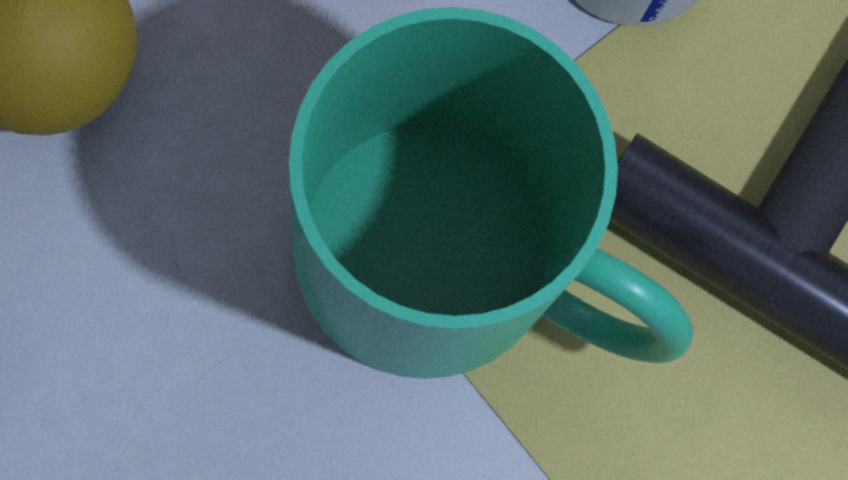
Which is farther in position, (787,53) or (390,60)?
(787,53)

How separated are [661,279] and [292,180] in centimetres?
15.7

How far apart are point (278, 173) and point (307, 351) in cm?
5.5

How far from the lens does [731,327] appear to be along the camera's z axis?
1.780 ft

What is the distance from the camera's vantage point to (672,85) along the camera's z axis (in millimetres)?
555

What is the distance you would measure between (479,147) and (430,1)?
50 millimetres

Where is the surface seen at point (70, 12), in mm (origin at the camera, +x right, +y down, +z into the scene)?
(-97, -63, 494)

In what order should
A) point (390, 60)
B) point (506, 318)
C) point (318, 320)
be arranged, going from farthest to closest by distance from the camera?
1. point (318, 320)
2. point (390, 60)
3. point (506, 318)

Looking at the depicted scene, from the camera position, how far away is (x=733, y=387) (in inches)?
21.23

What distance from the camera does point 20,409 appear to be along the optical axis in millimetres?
526

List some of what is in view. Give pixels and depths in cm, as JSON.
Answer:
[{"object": "mug", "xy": [461, 199], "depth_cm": 54.0}]

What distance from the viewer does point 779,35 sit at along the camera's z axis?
1.840ft

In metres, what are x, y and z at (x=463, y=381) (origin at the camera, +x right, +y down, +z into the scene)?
(0.012, 0.042, 0.536)

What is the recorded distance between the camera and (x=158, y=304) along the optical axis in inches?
21.04

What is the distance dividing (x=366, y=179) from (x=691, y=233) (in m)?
0.098

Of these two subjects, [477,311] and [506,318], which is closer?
[506,318]

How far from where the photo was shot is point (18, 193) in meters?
0.538

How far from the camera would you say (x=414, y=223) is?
1.766 ft
